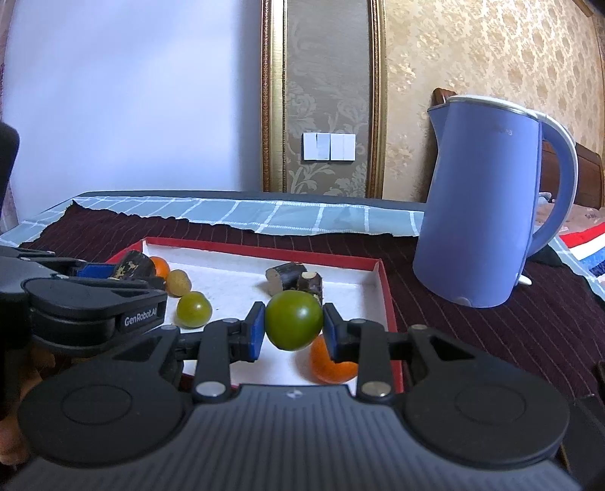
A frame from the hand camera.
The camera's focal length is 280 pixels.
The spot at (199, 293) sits 24.9 cm from the camera.
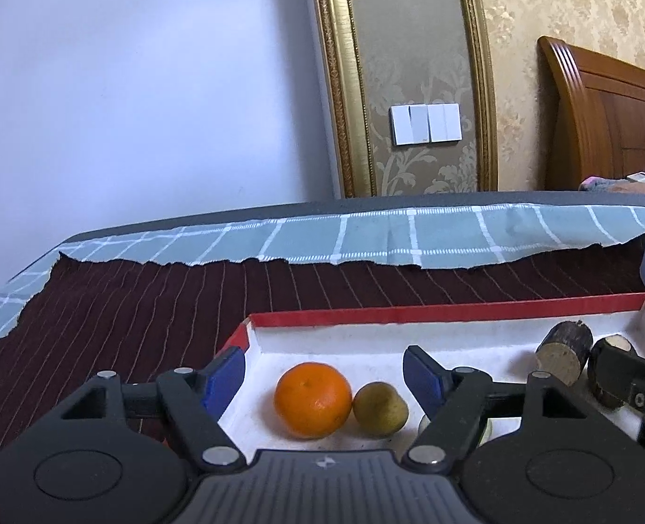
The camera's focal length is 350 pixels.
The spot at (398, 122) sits 71.9 cm from the camera.
